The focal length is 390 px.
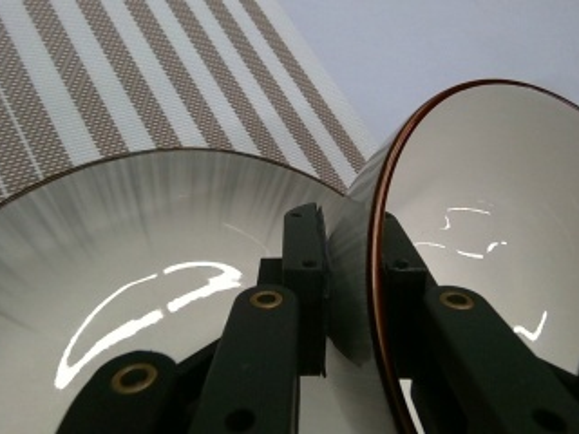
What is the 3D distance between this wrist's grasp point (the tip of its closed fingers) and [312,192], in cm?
5.0

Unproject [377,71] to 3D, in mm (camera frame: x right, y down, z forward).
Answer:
(58, -96, 258)

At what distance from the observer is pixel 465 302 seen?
0.234 feet

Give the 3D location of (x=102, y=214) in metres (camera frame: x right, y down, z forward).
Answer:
(-0.064, -0.001, 0.137)

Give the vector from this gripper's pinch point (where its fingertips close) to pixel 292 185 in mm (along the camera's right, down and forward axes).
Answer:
(-12, -20, 45)

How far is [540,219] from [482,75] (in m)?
0.182

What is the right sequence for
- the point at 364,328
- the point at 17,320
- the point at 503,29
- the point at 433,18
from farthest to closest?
the point at 503,29 > the point at 433,18 > the point at 17,320 > the point at 364,328

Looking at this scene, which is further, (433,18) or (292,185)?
(433,18)

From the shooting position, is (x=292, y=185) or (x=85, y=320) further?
(x=292, y=185)

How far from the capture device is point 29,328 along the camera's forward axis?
0.123 metres

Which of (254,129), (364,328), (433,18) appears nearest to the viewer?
(364,328)

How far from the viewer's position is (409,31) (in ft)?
0.964

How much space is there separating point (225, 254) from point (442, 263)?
9.4 centimetres

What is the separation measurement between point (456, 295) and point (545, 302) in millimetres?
130

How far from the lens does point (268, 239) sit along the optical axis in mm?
165

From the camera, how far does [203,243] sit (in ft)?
0.516

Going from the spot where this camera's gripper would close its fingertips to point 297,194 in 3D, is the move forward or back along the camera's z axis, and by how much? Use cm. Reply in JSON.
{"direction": "forward", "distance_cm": 4.7}

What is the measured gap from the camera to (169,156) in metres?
0.141

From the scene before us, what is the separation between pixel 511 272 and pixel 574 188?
44mm

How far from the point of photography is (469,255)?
0.570 feet

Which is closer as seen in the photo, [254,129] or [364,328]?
[364,328]

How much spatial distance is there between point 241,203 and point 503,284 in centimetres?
12.2

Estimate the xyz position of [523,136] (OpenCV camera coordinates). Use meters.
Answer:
(0.095, -0.033, 0.155)

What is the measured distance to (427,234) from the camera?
0.169 meters

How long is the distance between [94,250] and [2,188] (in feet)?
0.150

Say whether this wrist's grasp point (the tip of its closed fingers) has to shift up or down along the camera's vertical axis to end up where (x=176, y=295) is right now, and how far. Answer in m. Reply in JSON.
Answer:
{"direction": "down", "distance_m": 0.022}

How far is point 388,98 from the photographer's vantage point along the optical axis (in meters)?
0.249
